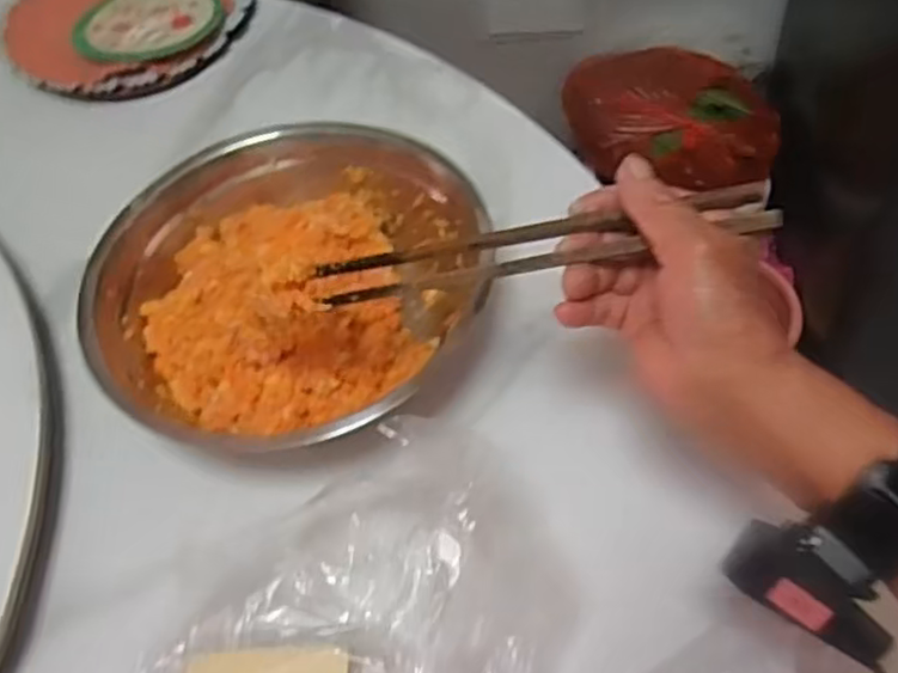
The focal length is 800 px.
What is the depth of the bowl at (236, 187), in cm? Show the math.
Opposite edges: (80, 291), (488, 291)
True size ~ 24.9 cm
Size in the image = 488 - 80 = 408 px
Distance from the camera = focal length * true size / size in the image = 800 * 24.9 / 408 = 48.8 cm
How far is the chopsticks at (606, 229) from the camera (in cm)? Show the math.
Opposite edges: (322, 297), (780, 215)
True size ~ 21.5 cm
Size in the image = sqrt((780 - 322)**2 + (297 - 215)**2) = 465 px
Distance from the camera = focal length * true size / size in the image = 800 * 21.5 / 465 = 37.0 cm
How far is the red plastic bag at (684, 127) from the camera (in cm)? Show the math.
Opposite edges: (565, 119), (779, 119)
True size ~ 33.9 cm
Size in the image = 779 - 565 = 214 px
Distance from the camera = focal length * true size / size in the image = 800 * 33.9 / 214 = 126.7 cm
